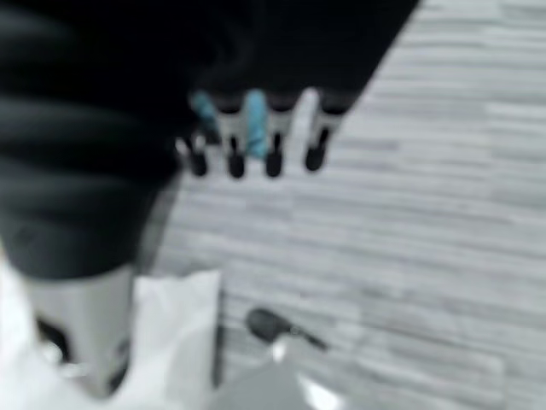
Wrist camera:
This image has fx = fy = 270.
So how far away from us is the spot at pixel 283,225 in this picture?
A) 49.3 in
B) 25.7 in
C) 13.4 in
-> B
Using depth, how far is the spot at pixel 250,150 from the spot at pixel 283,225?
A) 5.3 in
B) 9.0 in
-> B
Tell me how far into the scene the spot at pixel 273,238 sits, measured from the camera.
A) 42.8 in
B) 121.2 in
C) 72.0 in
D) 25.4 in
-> D
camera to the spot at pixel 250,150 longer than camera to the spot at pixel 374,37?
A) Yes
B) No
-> A
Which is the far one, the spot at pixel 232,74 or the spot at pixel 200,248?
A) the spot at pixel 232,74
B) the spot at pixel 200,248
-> B
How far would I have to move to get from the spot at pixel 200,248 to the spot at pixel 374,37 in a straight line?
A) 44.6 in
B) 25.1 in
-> B
